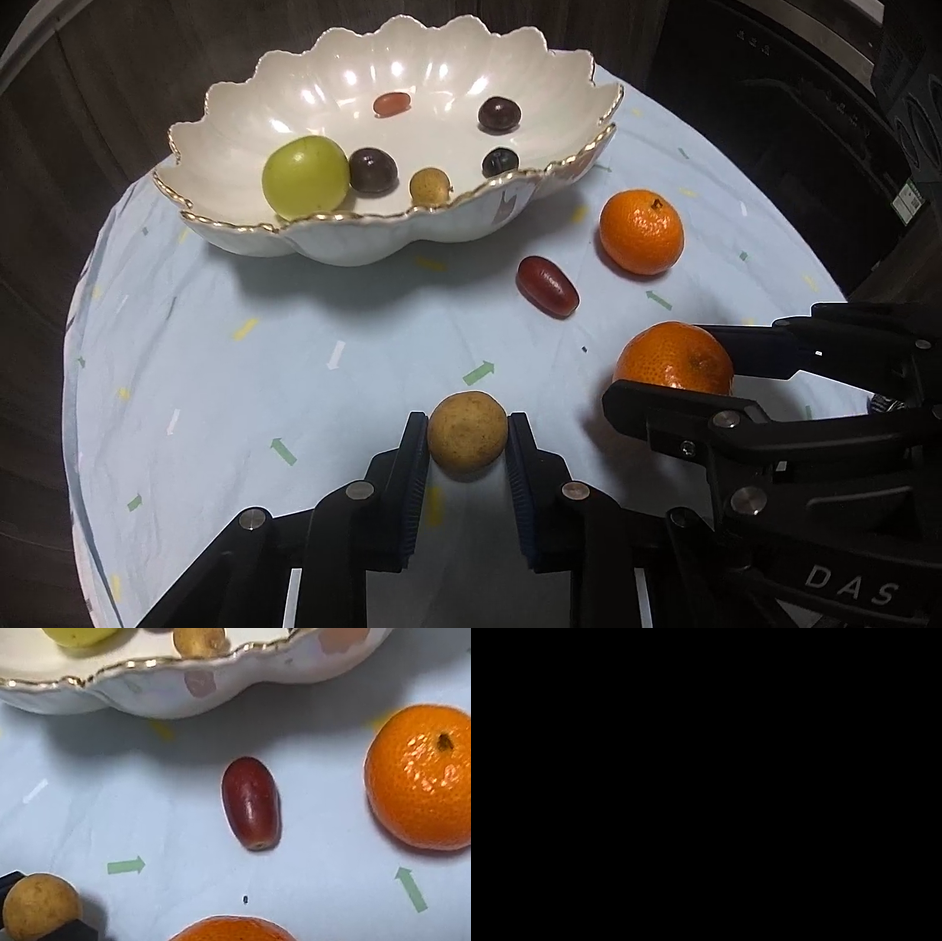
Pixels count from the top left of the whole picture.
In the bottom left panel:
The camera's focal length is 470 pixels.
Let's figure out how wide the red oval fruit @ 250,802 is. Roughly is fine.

Around 2 centimetres.

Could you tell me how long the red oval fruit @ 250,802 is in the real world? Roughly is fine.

Around 3 centimetres.

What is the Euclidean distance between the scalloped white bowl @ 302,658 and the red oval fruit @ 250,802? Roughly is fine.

Around 5 centimetres.

